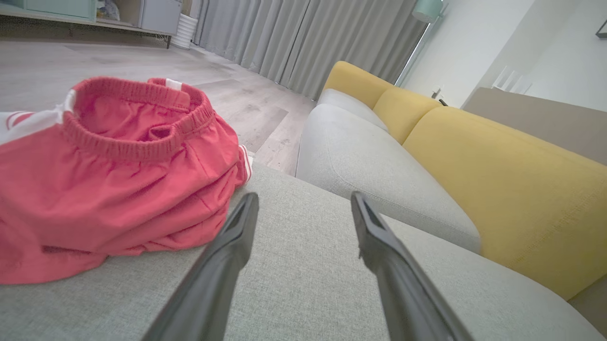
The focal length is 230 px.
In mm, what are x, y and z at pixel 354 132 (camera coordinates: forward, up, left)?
(1009, 211, -220)

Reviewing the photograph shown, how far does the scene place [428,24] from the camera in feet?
10.080

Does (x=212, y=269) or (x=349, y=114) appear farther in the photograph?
(x=349, y=114)

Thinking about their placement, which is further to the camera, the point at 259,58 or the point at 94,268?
the point at 259,58

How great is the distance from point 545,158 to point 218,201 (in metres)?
0.970

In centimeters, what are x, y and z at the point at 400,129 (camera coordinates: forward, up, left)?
(174.3, 38.8, -73.1)

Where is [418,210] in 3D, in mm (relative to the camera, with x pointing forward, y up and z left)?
(662, -85, -330)

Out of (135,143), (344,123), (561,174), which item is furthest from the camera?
(344,123)

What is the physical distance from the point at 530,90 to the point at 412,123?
2.575 ft

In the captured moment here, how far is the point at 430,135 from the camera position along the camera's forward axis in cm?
135.9

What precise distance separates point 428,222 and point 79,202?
734mm

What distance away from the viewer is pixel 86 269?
161 millimetres

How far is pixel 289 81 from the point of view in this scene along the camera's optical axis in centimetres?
351.3

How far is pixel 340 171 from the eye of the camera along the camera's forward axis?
0.659 metres

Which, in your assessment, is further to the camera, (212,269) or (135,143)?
(135,143)

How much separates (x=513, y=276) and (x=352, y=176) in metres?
0.420

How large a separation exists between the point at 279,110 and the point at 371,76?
1.231 meters

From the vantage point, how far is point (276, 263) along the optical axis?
235mm

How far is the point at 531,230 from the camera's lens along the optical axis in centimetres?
64.0

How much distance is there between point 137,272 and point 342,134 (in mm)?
855

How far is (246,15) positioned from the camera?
10.345ft

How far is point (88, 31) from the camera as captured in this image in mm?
1839

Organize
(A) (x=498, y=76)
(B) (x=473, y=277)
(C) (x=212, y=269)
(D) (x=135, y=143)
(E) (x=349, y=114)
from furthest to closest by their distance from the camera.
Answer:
(A) (x=498, y=76)
(E) (x=349, y=114)
(B) (x=473, y=277)
(D) (x=135, y=143)
(C) (x=212, y=269)
